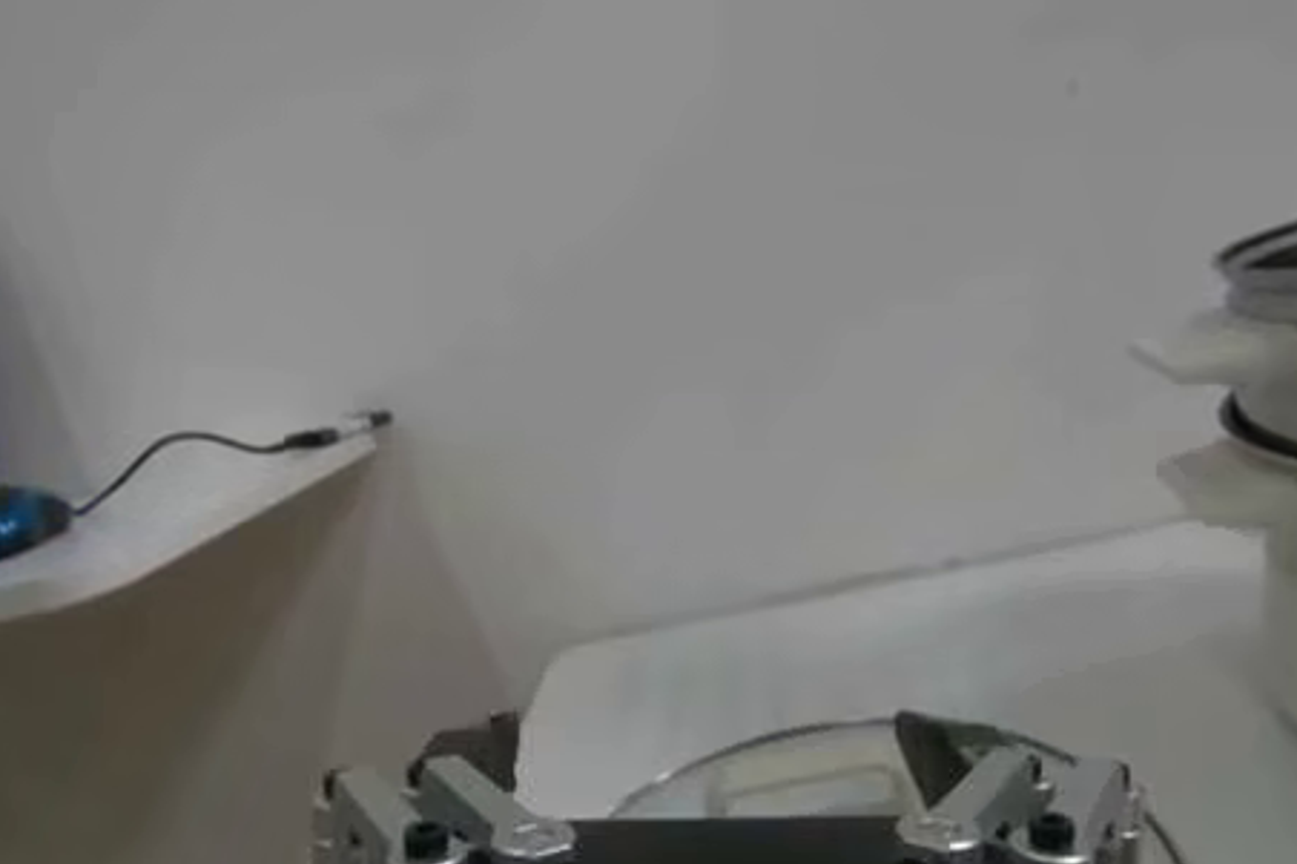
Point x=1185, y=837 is 0 mm above the work surface.
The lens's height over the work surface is 276 mm.
